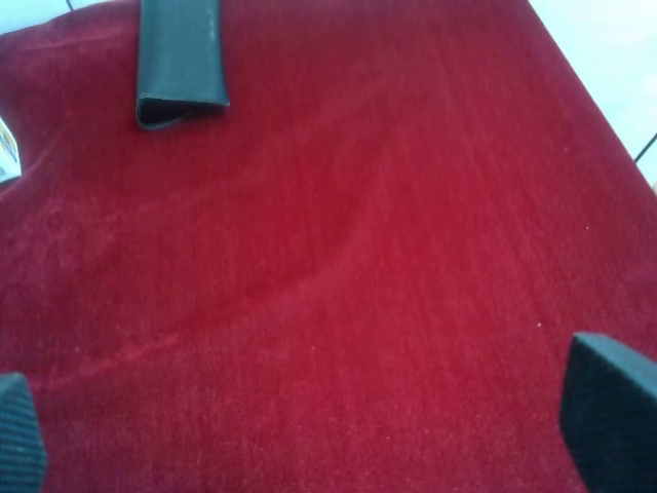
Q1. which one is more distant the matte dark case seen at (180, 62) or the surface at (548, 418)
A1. The matte dark case seen at (180, 62).

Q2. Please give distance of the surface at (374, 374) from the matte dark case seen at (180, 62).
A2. Roughly 29.0 cm.

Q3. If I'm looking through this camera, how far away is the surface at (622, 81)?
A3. Roughly 75.6 cm.

